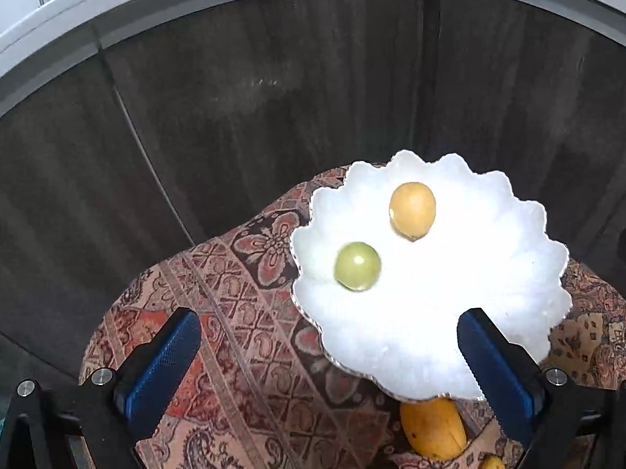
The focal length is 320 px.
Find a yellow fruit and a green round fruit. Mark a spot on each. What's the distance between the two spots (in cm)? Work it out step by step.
Yellow fruit: pixel (412, 210), depth ≈ 34.1 cm
Green round fruit: pixel (357, 266), depth ≈ 29.7 cm
Difference across the image ≈ 8.4 cm
Depth difference = 34.1 - 29.7 = 4.4 cm
Total distance = sqrt(difference across the image^2 + depth difference^2) = sqrt(8.4^2 + 4.4^2) = 9.5 cm
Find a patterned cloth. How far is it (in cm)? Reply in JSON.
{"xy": [240, 386], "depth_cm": 26.9}
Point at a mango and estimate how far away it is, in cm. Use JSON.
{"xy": [432, 429], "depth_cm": 20.7}
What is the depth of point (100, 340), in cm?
29.1
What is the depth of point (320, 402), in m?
0.258
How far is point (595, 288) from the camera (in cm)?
29.1
